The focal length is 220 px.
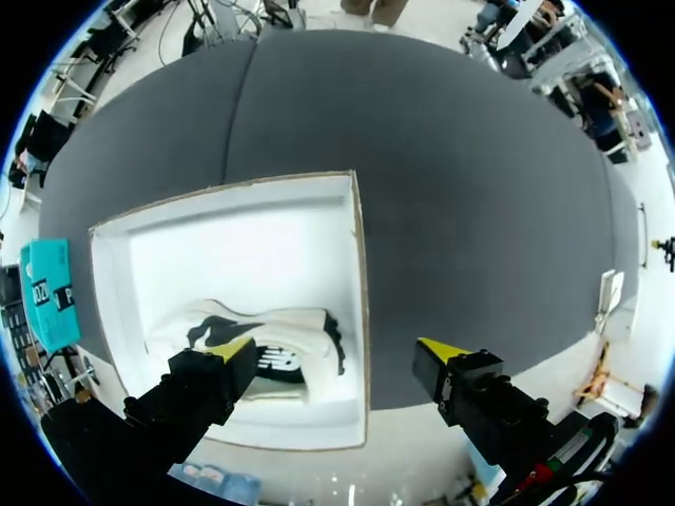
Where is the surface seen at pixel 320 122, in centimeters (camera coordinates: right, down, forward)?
(-2.5, -18.9, 26.8)

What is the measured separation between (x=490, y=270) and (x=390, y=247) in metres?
0.175

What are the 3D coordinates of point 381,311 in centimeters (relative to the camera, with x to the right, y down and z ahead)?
(5.7, 6.9, 28.3)

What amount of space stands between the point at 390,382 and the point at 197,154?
45.1 cm

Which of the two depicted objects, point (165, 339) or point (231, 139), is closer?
point (165, 339)

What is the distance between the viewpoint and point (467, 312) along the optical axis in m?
0.290

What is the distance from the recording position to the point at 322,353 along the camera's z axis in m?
0.190

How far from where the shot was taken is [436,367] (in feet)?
0.269

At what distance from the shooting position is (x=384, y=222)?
0.278 m

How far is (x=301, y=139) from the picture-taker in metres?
0.269

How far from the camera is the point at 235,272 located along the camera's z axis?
272mm

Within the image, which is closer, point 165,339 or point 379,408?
point 165,339

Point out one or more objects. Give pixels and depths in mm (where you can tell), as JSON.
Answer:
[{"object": "shoe", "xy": [269, 343], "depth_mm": 192}, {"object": "teal box", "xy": [47, 290]}]

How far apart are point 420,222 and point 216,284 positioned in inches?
11.30

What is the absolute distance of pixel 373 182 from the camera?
10.84 inches

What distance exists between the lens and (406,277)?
0.283 meters

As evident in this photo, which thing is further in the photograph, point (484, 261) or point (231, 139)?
point (484, 261)

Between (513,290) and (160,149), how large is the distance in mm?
652
